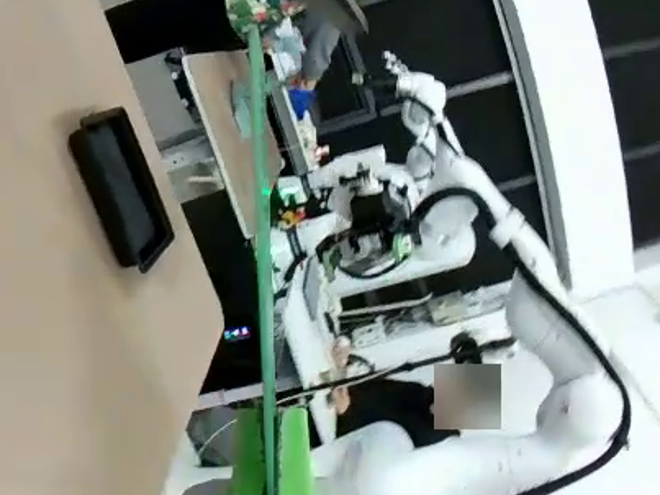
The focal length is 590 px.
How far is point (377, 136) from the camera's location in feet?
14.99

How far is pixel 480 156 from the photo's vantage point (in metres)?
4.72

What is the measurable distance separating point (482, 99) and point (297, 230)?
3096 mm

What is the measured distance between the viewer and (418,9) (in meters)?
4.29

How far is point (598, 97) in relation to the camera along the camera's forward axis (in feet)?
14.30

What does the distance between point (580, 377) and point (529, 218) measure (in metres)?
4.33

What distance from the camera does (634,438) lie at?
3.12 m

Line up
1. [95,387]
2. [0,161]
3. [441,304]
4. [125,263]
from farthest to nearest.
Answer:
[441,304] → [125,263] → [95,387] → [0,161]

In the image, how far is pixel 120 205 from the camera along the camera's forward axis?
0.67 m

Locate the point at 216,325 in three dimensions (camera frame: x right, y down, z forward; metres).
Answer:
(-0.177, 0.122, 0.917)

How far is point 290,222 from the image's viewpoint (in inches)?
85.53

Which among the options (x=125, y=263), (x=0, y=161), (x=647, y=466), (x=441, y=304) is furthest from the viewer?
(x=441, y=304)

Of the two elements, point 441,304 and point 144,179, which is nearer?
point 144,179

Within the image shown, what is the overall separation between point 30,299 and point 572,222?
481.4cm

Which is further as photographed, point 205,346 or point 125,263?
point 205,346

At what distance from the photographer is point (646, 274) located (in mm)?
4718

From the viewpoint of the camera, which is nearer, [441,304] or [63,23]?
[63,23]

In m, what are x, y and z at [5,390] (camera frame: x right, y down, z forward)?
(-0.247, 0.108, 0.398)

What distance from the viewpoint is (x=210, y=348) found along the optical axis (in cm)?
86.9

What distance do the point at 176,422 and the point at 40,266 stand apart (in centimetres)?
27.8

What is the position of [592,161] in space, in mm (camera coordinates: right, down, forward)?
(2150, -717, 4529)

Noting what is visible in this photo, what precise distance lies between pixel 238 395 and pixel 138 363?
4.955ft

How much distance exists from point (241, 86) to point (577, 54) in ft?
10.29
